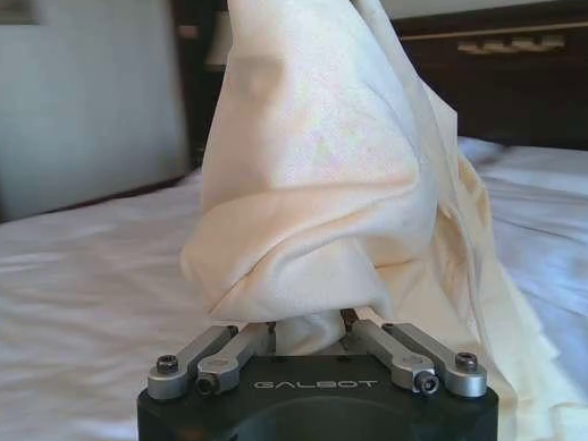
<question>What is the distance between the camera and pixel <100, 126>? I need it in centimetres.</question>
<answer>350.6 centimetres.</answer>
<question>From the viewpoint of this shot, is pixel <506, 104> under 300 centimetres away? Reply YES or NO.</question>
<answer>YES.</answer>
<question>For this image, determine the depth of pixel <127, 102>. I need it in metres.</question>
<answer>3.632 metres.</answer>
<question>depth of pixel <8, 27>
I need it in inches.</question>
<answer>114.5 inches.</answer>
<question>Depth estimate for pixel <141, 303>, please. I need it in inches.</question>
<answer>36.3 inches.</answer>
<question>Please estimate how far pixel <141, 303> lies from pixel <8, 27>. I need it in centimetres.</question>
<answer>295.2 centimetres.</answer>
